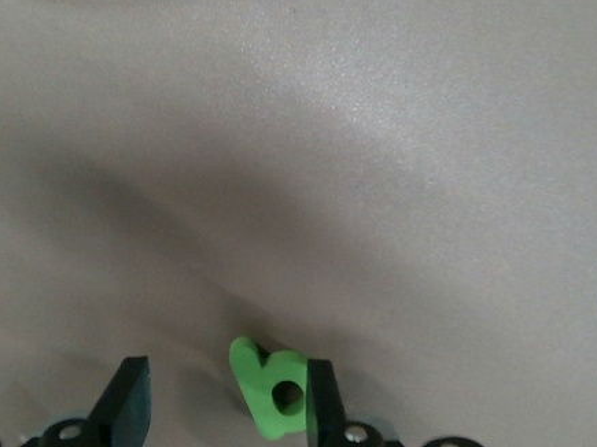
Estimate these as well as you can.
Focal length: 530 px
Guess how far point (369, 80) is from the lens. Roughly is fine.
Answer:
16 centimeters
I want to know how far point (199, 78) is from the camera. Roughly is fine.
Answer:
16 centimeters
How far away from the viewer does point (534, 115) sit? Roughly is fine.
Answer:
16 centimeters
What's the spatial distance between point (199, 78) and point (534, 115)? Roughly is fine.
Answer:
10 centimeters
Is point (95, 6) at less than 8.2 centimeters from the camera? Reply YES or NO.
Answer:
NO
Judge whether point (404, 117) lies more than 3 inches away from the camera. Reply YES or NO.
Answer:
YES
